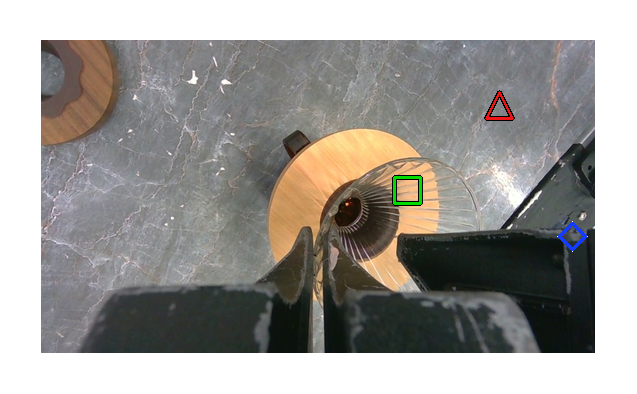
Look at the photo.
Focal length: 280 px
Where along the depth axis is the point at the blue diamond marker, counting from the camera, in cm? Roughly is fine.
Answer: 8 centimetres
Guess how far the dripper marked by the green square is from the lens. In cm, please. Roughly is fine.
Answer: 19 centimetres
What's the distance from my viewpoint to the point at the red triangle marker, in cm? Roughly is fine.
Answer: 31 centimetres
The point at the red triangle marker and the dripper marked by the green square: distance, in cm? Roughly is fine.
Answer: 21 centimetres
